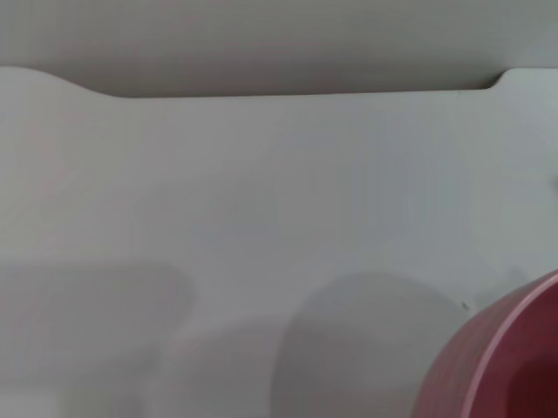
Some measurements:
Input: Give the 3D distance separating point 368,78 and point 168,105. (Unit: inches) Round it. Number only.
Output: 7
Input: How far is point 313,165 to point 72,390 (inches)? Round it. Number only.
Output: 7
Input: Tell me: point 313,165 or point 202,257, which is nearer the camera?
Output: point 202,257
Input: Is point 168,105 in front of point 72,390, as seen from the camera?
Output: No.
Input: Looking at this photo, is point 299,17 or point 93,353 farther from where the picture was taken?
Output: point 299,17
